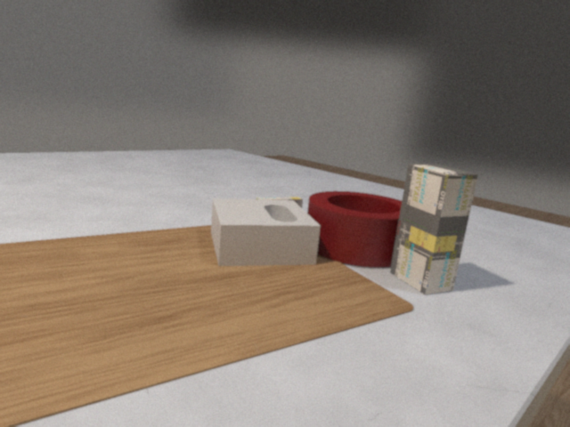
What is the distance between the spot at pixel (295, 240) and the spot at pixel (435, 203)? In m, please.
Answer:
~0.123 m
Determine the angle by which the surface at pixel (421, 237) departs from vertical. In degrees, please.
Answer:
~0°
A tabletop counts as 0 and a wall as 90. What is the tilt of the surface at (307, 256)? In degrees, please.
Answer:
~90°
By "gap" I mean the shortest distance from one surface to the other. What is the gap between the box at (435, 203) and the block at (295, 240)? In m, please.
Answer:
~0.069 m
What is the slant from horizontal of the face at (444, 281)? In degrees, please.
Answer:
~90°
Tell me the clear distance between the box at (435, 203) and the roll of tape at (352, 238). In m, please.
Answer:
~0.009 m
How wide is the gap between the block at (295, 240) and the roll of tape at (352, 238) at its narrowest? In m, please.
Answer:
~0.006 m
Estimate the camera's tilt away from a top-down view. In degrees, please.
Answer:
~75°
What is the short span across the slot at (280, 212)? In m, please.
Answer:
~0.025 m
